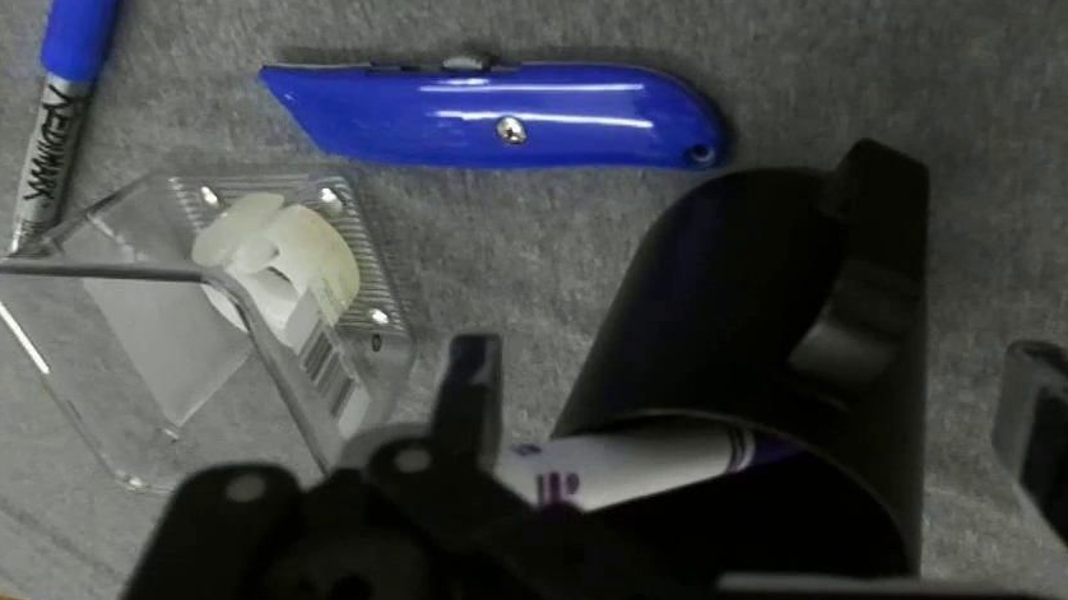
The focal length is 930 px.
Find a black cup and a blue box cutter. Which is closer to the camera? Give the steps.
Black cup: at (713, 308), depth ≈ 20.6 cm
Blue box cutter: at (496, 115), depth ≈ 26.0 cm
Comparison: 20.6 < 26.0
Closer to the camera: black cup
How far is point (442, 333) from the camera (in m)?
0.35
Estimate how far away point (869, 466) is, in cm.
18.3
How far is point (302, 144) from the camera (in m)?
0.31
